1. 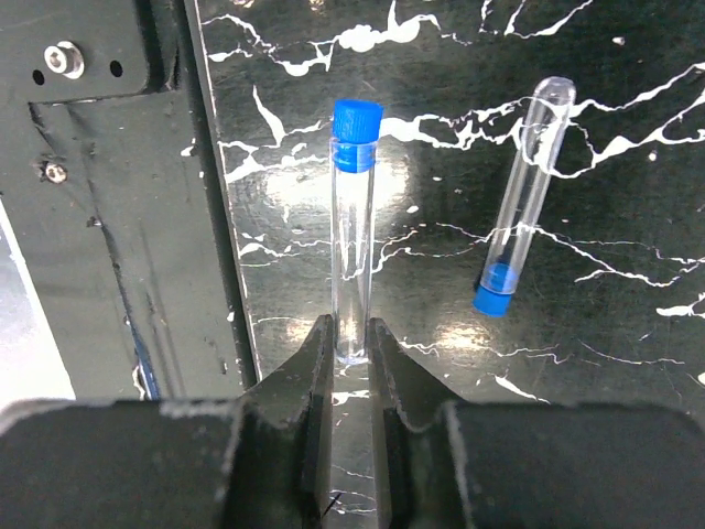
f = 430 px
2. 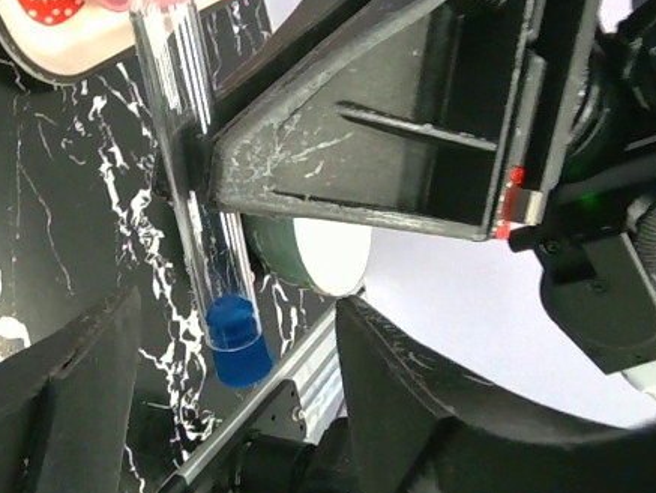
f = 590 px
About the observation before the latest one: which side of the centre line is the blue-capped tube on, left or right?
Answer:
right
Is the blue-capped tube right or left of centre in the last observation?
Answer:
left
